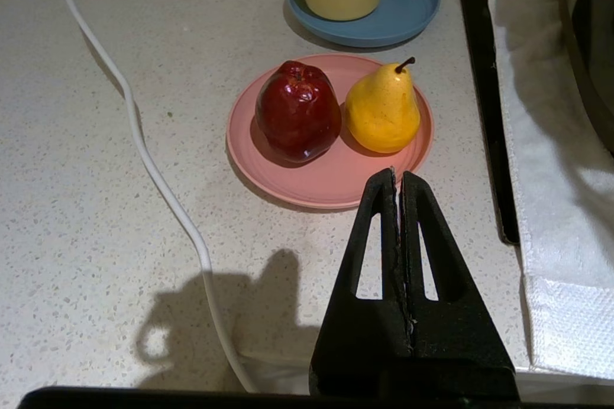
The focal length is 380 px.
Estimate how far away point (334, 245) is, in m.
0.307
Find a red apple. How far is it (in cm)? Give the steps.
Position in the image: (297, 114)
Edge pixels: (268, 80), (332, 144)
Size in the image = √((332 - 268)² + (144 - 80)²) = 91 px
Physical size ≈ 7.2 cm
Depth = focal length × physical size / size in the image = 380 × 7.2 / 91 = 30.1 cm
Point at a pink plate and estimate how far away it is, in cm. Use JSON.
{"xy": [321, 183], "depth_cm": 33.4}
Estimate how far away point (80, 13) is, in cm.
45.0
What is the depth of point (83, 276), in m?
0.289
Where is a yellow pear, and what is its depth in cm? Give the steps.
Position in the image: (381, 102)
Edge pixels: (378, 69), (386, 153)
Size in the image = √((386 - 378)² + (153 - 69)²) = 84 px
Physical size ≈ 7.2 cm
Depth = focal length × physical size / size in the image = 380 × 7.2 / 84 = 32.6 cm
